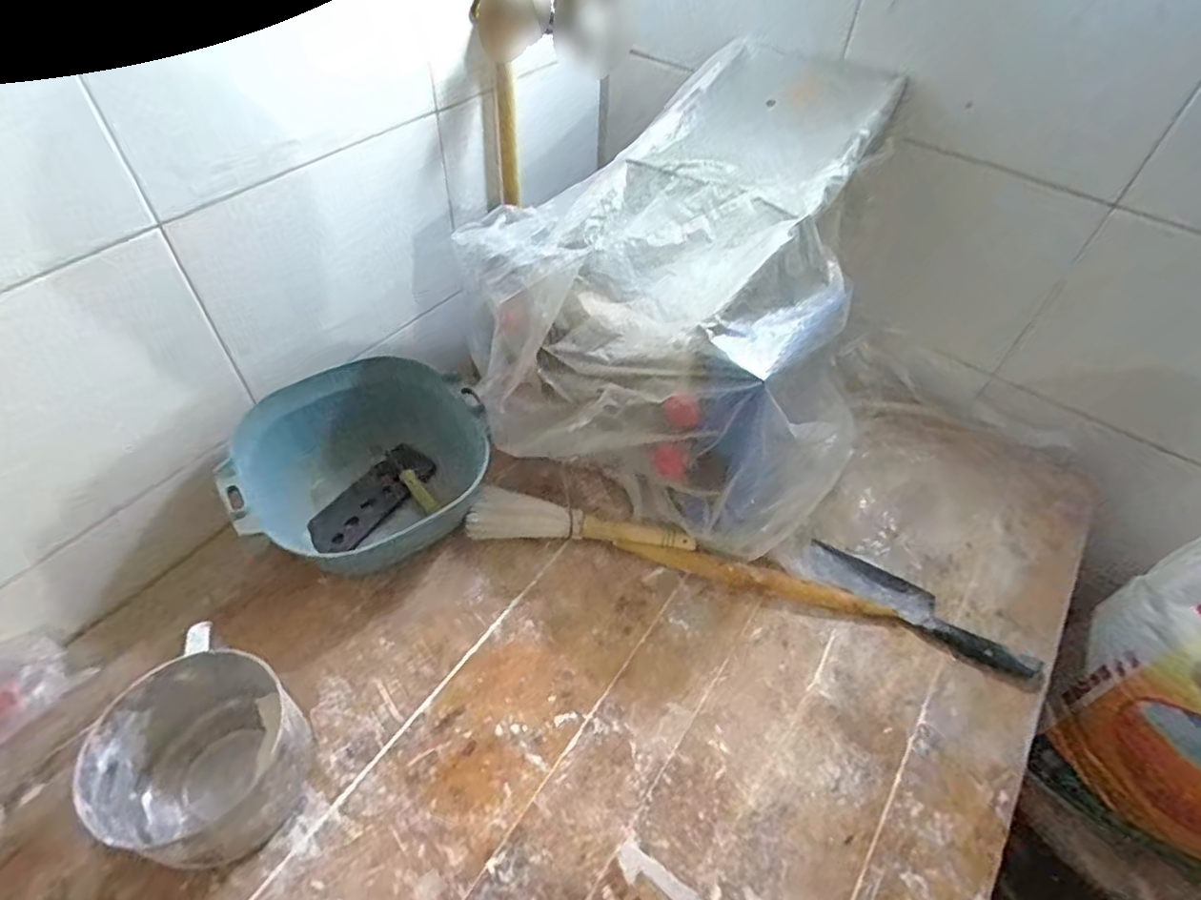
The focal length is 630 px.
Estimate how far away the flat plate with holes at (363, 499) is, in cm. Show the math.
Edge pixels: (315, 550), (423, 454)
Actual size ≈ 16.6 cm
Apparent size = √((423 - 315)² + (550 - 454)²) = 144 px
Depth = focal length · actual size / apparent size = 630 · 16.6 / 144 = 72.6 cm
